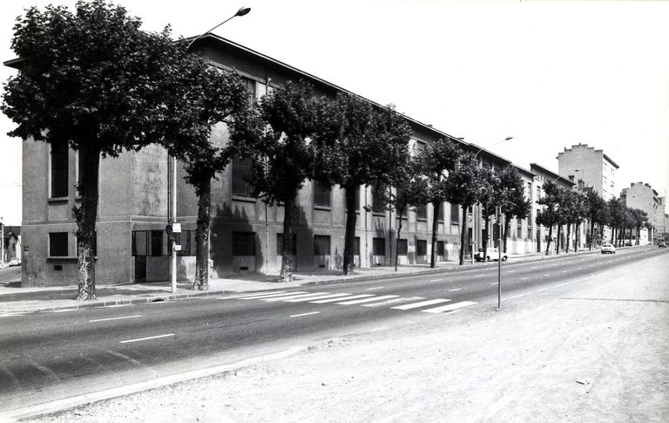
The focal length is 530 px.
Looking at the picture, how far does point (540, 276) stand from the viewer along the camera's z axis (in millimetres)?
28703

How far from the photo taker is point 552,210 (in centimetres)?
7069

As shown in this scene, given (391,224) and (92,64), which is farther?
(391,224)

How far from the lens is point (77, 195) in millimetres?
30734

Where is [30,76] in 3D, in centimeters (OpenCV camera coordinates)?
(-908, -403, 1590)

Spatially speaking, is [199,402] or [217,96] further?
[217,96]

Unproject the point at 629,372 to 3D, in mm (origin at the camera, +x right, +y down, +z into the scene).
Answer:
(3731, 2039, 6746)

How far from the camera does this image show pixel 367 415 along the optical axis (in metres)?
5.14

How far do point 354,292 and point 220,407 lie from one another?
578 inches

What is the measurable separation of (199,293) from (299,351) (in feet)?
41.6

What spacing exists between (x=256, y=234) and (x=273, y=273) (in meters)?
2.55

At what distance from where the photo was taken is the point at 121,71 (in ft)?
52.9

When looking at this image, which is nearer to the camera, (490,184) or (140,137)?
(140,137)

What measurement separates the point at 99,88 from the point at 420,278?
18.9 meters

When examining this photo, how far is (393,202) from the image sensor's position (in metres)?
36.9

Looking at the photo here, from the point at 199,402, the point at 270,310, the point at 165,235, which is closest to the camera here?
the point at 199,402

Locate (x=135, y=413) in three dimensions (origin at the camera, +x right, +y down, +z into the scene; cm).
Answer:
(-195, 198, 523)

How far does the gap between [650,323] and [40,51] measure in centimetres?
1722

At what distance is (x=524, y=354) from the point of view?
801cm

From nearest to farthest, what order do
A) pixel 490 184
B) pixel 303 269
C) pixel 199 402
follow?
pixel 199 402 < pixel 303 269 < pixel 490 184

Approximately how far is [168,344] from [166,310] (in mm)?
5567

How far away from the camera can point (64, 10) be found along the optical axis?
1588 cm

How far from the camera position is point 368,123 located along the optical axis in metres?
29.9
